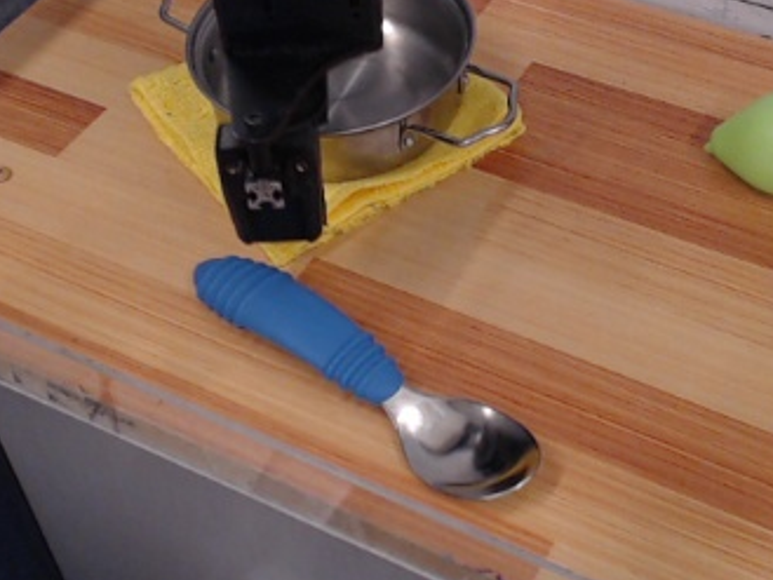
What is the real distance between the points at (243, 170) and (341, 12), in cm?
5.4
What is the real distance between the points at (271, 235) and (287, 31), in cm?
7.0
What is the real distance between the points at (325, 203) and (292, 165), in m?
0.023
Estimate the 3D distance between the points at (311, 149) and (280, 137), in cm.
0.9
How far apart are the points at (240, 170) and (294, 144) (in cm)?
1.9
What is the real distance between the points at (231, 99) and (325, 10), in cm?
3.7
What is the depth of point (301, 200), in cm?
43.5
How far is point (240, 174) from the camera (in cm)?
41.3
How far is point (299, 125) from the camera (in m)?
0.412
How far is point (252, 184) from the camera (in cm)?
40.5
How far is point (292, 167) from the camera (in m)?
0.412
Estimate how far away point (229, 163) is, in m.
0.410
